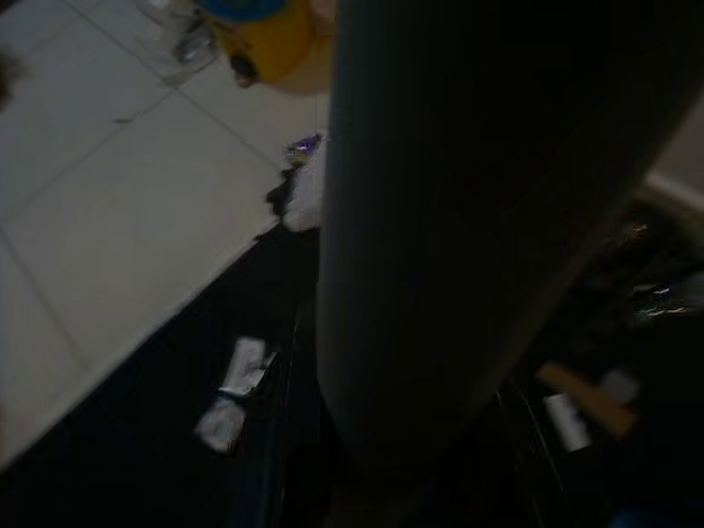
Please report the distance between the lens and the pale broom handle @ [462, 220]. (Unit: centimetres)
4.6
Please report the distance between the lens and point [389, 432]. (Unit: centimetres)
6.1
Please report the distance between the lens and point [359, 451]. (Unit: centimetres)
6.5
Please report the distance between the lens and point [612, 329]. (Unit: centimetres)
58.1
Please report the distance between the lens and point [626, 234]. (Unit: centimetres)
60.0
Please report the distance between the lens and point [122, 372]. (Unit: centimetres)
69.8
